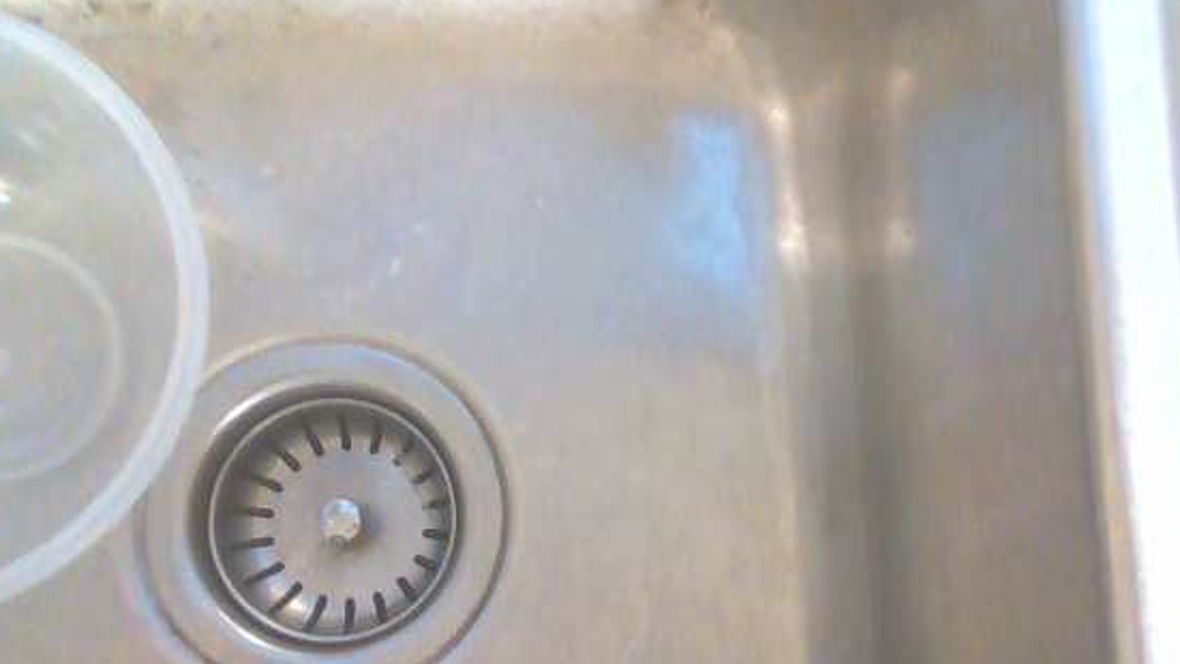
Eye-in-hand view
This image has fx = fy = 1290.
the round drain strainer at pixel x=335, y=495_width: 6 cm
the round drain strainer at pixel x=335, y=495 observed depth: 34 cm
